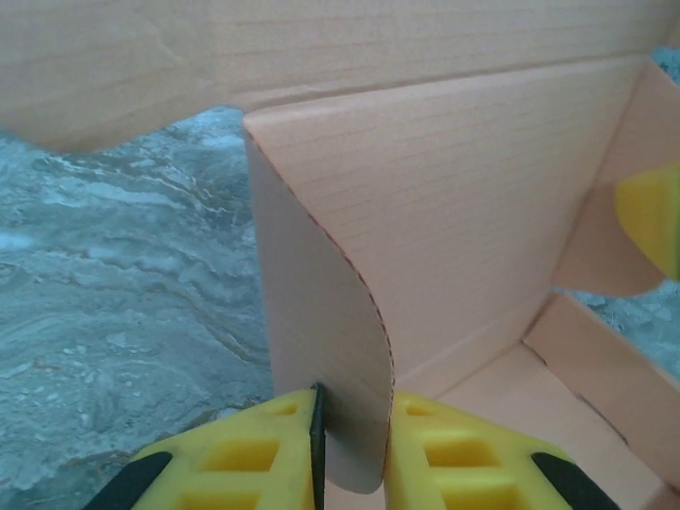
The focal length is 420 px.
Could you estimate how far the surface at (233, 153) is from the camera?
Approximately 31.4 centimetres.
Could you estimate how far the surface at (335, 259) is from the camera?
Approximately 6.8 centimetres.
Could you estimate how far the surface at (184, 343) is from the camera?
Approximately 20.9 centimetres.
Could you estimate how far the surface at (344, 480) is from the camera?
Approximately 9.7 centimetres.
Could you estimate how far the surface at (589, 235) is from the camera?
Approximately 17.0 centimetres.
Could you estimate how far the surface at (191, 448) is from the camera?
Approximately 6.4 centimetres.
